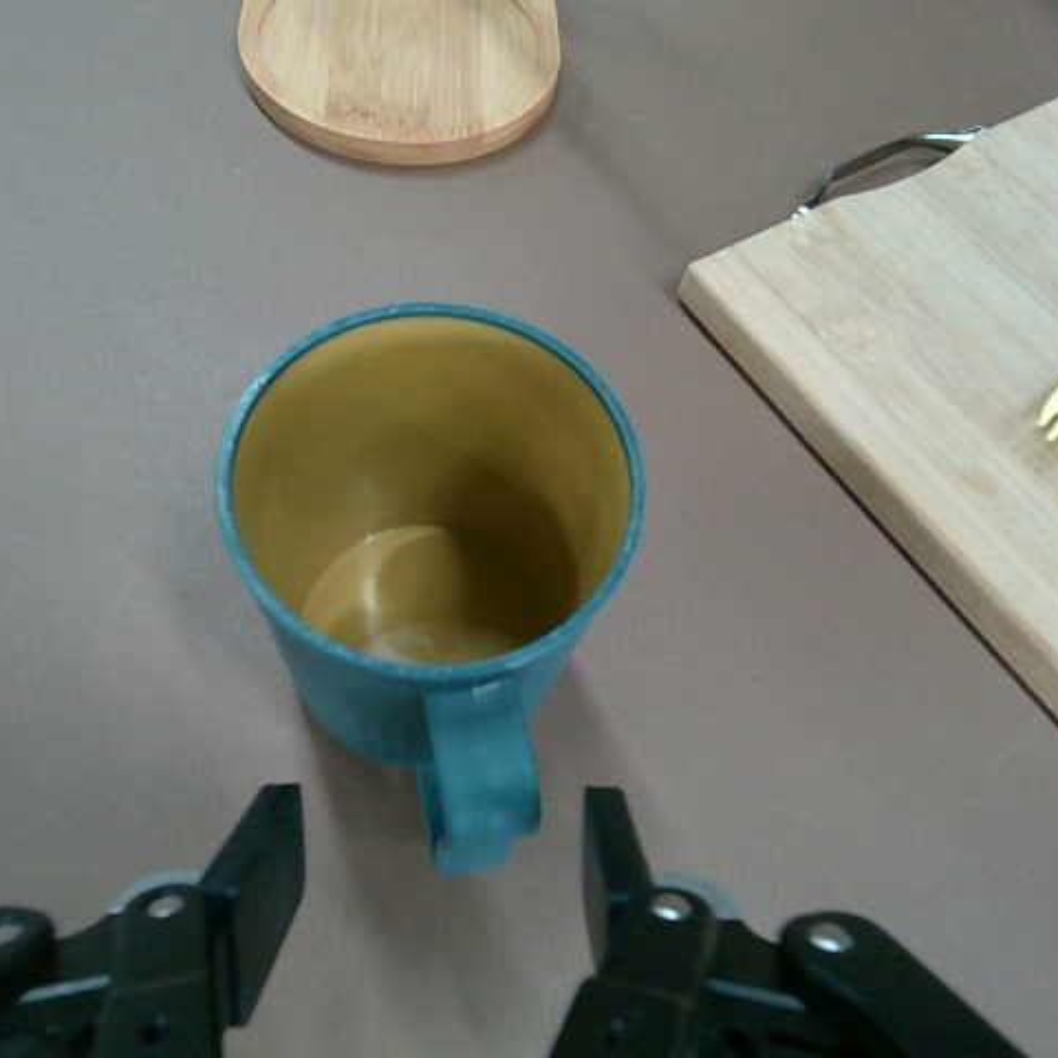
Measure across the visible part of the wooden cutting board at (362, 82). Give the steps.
True span ≈ 12.6 cm
Opposite edges: (250, 82), (554, 82)
Apparent span = 554 − 250 = 304 px
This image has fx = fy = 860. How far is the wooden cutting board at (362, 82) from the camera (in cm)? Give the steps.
Distance = focal length × true span ÷ apparent span = 860 × 12.6 ÷ 304 = 35.6 cm
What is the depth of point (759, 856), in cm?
23.0
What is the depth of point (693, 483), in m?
0.284
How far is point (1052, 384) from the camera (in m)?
0.298
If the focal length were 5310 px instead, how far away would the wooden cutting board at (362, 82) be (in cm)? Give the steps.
Distance = focal length × true span ÷ apparent span = 5310 × 12.6 ÷ 304 = 220.1 cm
